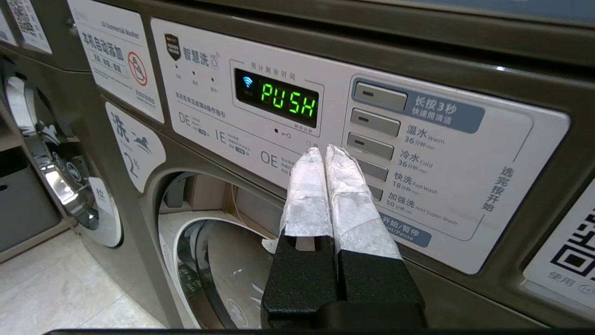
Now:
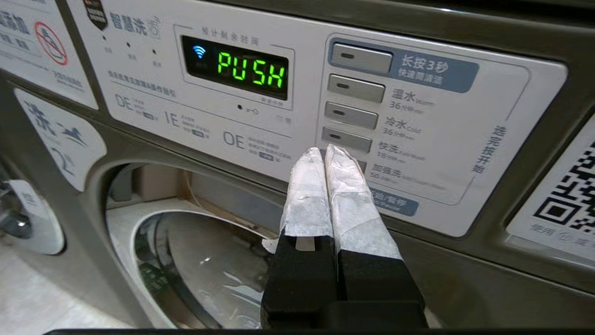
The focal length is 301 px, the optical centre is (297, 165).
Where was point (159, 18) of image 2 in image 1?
[219, 54]
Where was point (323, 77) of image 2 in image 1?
[347, 110]
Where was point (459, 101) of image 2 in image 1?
[467, 141]
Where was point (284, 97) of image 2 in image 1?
[314, 125]
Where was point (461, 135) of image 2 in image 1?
[471, 173]
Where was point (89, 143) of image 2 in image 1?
[154, 151]
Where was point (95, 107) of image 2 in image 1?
[162, 121]
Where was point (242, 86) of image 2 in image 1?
[279, 113]
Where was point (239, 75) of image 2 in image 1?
[278, 104]
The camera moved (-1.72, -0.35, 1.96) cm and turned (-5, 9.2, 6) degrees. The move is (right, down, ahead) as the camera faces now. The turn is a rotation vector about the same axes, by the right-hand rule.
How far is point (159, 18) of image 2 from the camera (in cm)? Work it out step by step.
Same point in image 1: (219, 54)
Lens distortion: small
Without the rotation = (219, 54) rotated by (5, -9.2, -6) degrees = (147, 28)
Parallax in x = 147 − 159 = -12 px
Pixels from centre = 147 − 297 = -150 px
Depth = (focal length × move right − pixels from centre × move ahead) ÷ parallax = (301 × (-1.72) − (-150) × 1.96) ÷ (-12) = (-517.72 − (-294)) ÷ (-12) = -223.72 ÷ (-12) = 18.6 cm
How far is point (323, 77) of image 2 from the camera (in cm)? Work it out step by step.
Same point in image 1: (347, 110)
Lens distortion: small
Without the rotation = (347, 110) rotated by (5, -9.2, -6) degrees = (291, 81)
Parallax in x = 291 − 323 = -32 px
Pixels from centre = 291 − 297 = -6 px
Depth = (focal length × move right − pixels from centre × move ahead) ÷ parallax = (301 × (-1.72) − (-6) × 1.96) ÷ (-32) = (-517.72 − (-11.76)) ÷ (-32) = -505.96 ÷ (-32) = 15.8 cm
